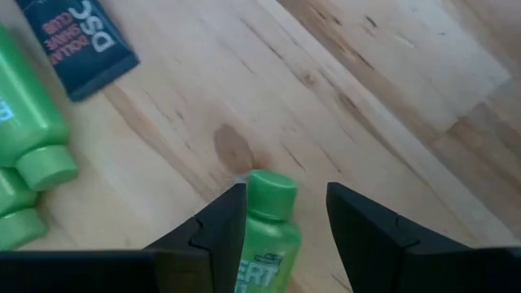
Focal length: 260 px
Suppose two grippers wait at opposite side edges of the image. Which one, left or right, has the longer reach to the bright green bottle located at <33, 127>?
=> Right.
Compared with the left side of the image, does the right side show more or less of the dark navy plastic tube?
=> Less.
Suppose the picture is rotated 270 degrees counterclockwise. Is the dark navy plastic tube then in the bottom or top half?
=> Top.
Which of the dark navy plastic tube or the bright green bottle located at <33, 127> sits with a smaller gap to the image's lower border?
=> The bright green bottle.
